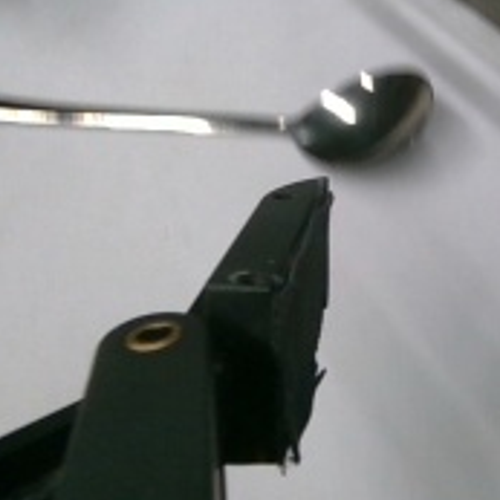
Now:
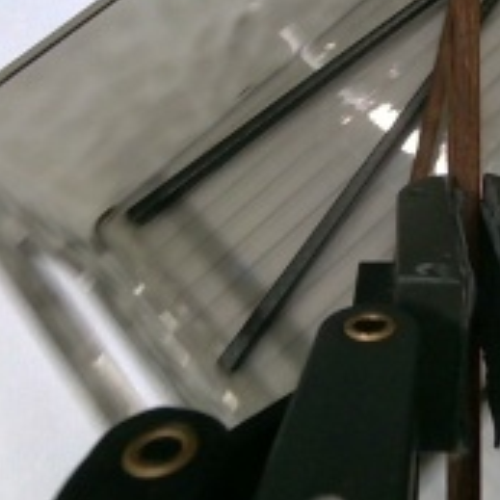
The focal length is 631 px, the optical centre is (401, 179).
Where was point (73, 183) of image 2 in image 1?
out of view
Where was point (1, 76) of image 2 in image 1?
out of view
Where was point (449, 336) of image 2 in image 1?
on the gripper
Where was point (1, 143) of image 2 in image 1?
out of view
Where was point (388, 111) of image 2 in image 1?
out of view
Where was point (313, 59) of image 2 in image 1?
out of view
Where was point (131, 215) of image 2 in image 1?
out of view
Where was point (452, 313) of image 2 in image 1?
on the gripper
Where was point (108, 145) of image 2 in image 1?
out of view
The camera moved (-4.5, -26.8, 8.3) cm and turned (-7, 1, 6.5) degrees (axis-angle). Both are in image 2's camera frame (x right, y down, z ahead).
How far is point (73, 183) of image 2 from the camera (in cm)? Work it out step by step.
Same point in image 1: out of view, so can't triangulate
Estimated depth: about 21.9 cm
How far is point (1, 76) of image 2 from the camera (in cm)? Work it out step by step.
Same point in image 1: out of view, so can't triangulate
Estimated depth: about 17.7 cm
